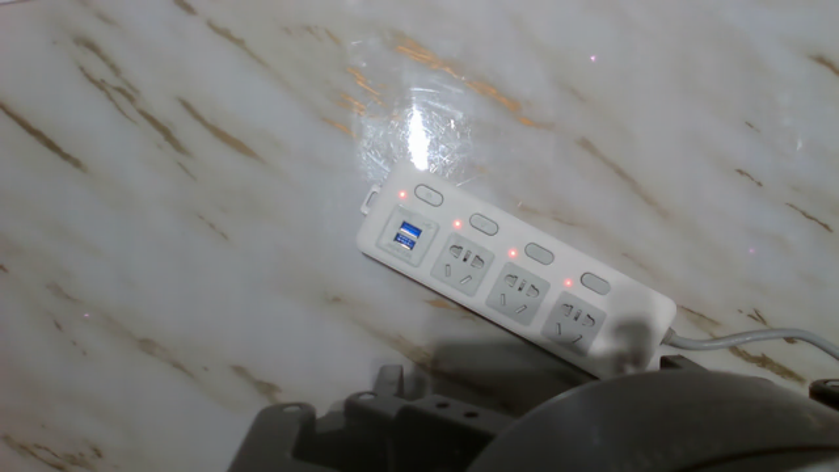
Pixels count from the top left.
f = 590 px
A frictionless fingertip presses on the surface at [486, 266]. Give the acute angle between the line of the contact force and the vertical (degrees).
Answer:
1°
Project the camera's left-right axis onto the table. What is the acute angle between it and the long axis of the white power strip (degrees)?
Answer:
28°
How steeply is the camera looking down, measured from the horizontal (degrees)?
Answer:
89°
